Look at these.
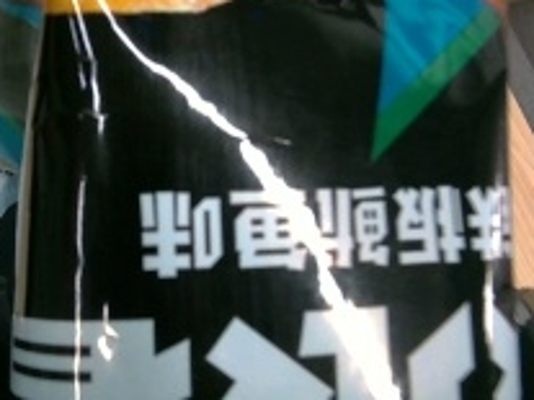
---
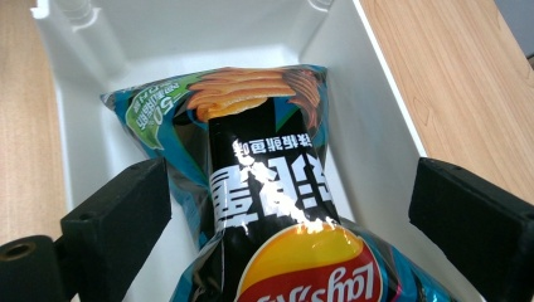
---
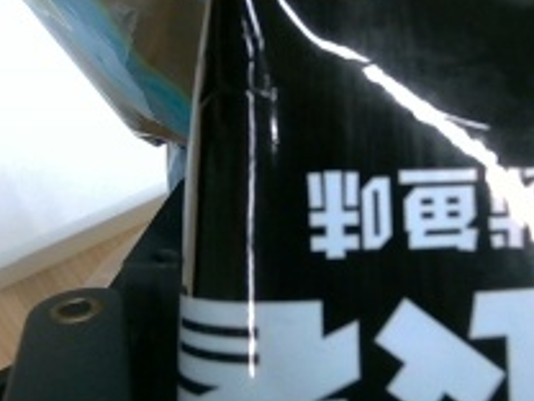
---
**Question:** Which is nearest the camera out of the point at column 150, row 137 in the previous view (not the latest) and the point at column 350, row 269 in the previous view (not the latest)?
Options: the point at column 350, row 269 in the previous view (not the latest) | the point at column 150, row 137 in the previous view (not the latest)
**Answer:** the point at column 350, row 269 in the previous view (not the latest)

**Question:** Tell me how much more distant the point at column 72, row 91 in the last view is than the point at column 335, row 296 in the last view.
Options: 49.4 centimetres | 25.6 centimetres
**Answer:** 25.6 centimetres

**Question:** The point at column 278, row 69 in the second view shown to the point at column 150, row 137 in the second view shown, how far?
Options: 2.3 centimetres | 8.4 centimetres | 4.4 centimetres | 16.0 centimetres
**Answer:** 8.4 centimetres

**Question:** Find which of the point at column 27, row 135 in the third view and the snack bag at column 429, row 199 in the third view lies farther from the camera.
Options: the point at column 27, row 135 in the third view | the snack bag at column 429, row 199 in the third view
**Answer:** the point at column 27, row 135 in the third view

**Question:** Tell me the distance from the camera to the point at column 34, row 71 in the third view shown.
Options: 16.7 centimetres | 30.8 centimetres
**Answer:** 30.8 centimetres

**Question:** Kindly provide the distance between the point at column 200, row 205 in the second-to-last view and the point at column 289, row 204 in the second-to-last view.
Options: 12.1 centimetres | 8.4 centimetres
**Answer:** 8.4 centimetres

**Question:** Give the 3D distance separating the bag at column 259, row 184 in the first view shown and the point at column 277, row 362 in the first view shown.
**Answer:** 1.9 centimetres.

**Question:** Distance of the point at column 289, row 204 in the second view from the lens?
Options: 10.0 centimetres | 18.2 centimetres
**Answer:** 10.0 centimetres

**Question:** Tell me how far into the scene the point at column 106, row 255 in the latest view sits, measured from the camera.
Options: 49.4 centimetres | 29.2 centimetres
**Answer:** 29.2 centimetres

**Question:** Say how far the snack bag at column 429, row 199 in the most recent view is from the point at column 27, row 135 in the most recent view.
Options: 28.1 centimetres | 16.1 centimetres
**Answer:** 28.1 centimetres

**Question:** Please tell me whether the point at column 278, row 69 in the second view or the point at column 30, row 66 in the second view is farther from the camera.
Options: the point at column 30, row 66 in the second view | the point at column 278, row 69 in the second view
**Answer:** the point at column 30, row 66 in the second view

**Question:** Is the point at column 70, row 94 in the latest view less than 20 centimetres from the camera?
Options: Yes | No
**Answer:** No

